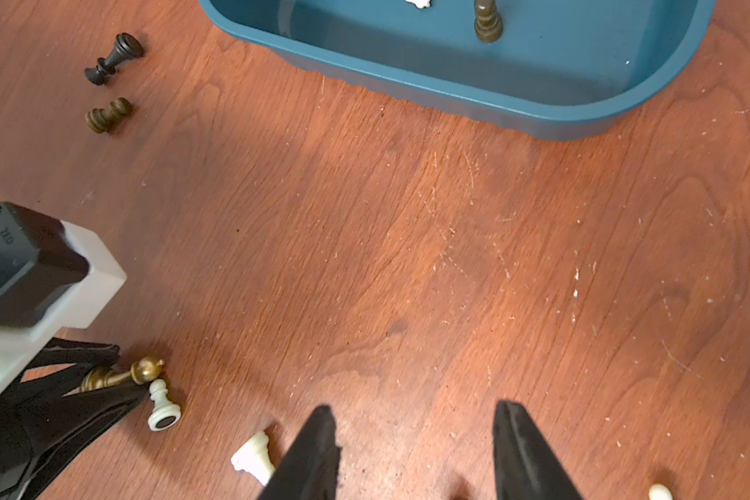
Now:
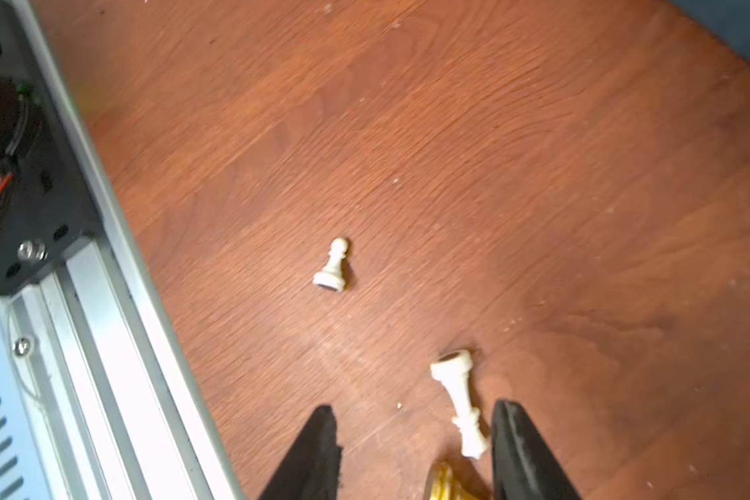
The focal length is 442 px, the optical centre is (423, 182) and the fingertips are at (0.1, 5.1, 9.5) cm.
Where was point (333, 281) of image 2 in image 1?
[170, 411]
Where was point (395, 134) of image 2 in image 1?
[167, 274]
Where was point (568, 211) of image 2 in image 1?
[307, 272]
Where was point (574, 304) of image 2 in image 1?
[333, 345]
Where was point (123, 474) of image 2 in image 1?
out of view
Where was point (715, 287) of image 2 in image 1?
[423, 277]
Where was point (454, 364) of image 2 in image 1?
[246, 447]
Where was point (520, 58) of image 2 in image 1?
[239, 166]
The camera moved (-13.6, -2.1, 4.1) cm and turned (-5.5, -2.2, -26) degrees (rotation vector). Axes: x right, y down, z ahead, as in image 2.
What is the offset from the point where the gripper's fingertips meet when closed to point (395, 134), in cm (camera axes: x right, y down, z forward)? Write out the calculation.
Match in image 1: (167, 274)
Lens distortion: small
Without the rotation = (167, 274) rotated by (5.5, 2.2, 26) degrees = (185, 116)
Parallax in x = 185 - 395 = -210 px
Pixels from centre = 185 - 423 = -238 px
Depth = (focal length * move right - pixels from centre * move ahead) / parallax = (442 * (-13.6) - (-238) * 4.1) / (-210) = (-6011.2 - (-975.8)) / (-210) = -5035.4 / (-210) = 24.0 cm
Right of the camera ≈ -1.5 cm
Down from the camera ≈ -2.4 cm
From the fingertips = (right, down, depth) - fingertips = (-1.5, -2.4, 24.0) - (0.1, 5.1, 9.5) = (-1.6, -7.5, 14.5) cm
Is that point where the fingertips would close? no
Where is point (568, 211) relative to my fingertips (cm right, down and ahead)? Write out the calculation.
Match in image 1: (307, 272)
Lens distortion: small
Without the rotation = (307, 272) rotated by (5.5, 2.2, 26) degrees = (308, 175)
Parallax in x = 308 - 568 = -260 px
Pixels from centre = 308 - 423 = -115 px
Depth = (focal length * move right - pixels from centre * move ahead) / parallax = (442 * (-13.6) - (-115) * 4.1) / (-260) = (-6011.2 - (-471.5)) / (-260) = -5539.7 / (-260) = 21.3 cm
Right of the camera = (x - centre x) * depth / focal length = (568 - 423) * 21.3 / 442 = 7.0 cm
Down from the camera = (y - centre y) * depth / focal length = (211 - 182) * 21.3 / 442 = 1.4 cm
From the fingertips = (right, down, depth) - fingertips = (7.0, 1.4, 21.3) - (0.1, 5.1, 9.5) = (6.9, -3.7, 11.8) cm
Is that point where the fingertips would close? no
